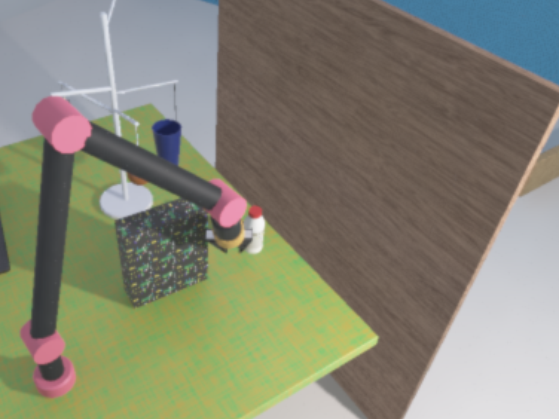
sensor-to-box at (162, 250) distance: 107.1 centimeters.
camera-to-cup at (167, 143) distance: 121.6 centimeters.
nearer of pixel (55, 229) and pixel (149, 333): Pixel (55, 229).
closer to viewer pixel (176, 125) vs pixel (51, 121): Pixel (51, 121).
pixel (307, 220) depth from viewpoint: 171.0 centimeters.
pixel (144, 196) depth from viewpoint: 137.7 centimeters.
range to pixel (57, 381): 95.8 centimeters.
